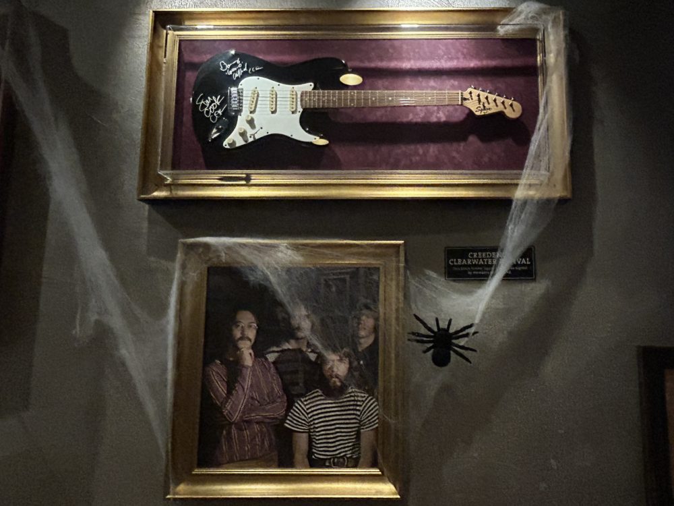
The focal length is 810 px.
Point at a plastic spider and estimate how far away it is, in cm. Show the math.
Location: (443, 341)
Edges: (408, 332), (476, 351)
Apparent span = √((476 - 408)² + (351 - 332)²) = 71 px
Real span ≈ 20.4 cm
Distance = focal length · real span / apparent span = 810 · 20.4 / 71 = 232.7 cm
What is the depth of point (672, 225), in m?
2.415
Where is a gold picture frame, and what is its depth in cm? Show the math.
Location: (350, 180)
Edges: (147, 109), (565, 123)
Apparent span = √((565 - 147)² + (123 - 109)²) = 418 px
Real span ≈ 126.8 cm
Distance = focal length · real span / apparent span = 810 · 126.8 / 418 = 245.7 cm
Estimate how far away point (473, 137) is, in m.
2.459
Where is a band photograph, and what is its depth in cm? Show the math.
Location: (287, 369)
Edges: (242, 494), (329, 241)
Apparent span = √((329 - 242)² + (494 - 241)²) = 268 px
Real span ≈ 77.4 cm
Distance = focal length · real span / apparent span = 810 · 77.4 / 268 = 233.9 cm
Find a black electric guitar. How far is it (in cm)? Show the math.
Location: (296, 90)
Edges: (191, 100), (517, 103)
Apparent span = √((517 - 191)² + (103 - 100)²) = 326 px
Real span ≈ 98.5 cm
Distance = focal length · real span / apparent span = 810 · 98.5 / 326 = 244.7 cm
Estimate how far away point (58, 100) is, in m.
2.537
